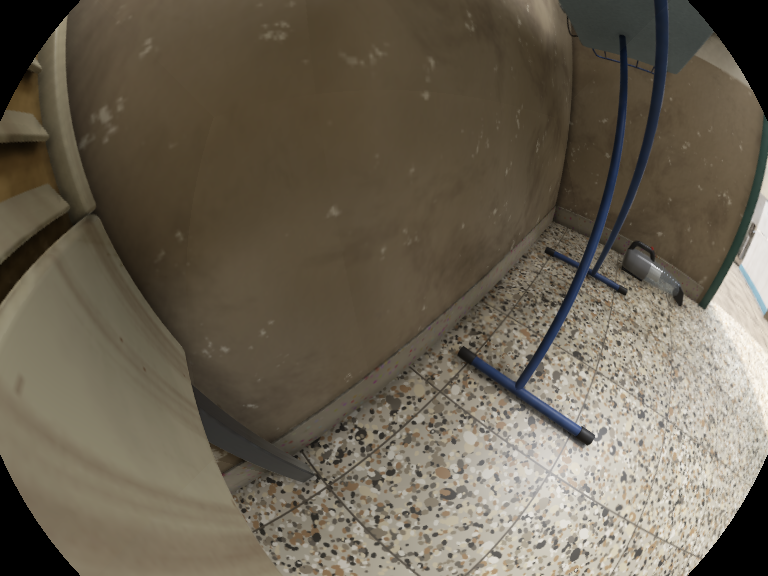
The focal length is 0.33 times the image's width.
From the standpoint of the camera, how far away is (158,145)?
4.19 inches

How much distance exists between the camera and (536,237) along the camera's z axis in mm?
915

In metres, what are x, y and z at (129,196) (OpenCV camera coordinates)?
(-0.183, -0.066, 0.106)

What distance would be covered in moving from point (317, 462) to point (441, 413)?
0.265 meters

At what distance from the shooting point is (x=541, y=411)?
40.9 centimetres

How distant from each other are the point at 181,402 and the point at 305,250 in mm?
180

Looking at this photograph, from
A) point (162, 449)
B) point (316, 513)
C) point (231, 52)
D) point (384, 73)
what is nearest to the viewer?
point (162, 449)

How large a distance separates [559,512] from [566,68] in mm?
1338

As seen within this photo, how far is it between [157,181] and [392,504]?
1.743 feet

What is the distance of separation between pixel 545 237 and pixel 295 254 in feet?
3.565

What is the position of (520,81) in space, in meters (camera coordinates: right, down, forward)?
(0.295, -0.446, 0.357)

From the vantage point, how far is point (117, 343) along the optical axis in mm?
69

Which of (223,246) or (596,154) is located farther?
(596,154)

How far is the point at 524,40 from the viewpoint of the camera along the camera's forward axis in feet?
0.979

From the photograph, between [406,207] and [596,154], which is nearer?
[406,207]

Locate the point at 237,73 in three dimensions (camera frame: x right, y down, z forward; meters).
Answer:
(-0.110, -0.161, 0.117)

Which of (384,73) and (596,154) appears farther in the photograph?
(596,154)

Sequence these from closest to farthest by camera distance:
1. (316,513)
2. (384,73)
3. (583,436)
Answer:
(384,73), (316,513), (583,436)

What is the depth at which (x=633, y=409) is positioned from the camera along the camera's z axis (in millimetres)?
349

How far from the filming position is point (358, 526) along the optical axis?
11.59 inches

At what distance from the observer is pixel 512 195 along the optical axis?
0.551m

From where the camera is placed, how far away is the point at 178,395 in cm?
10.8

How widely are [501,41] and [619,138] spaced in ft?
1.023
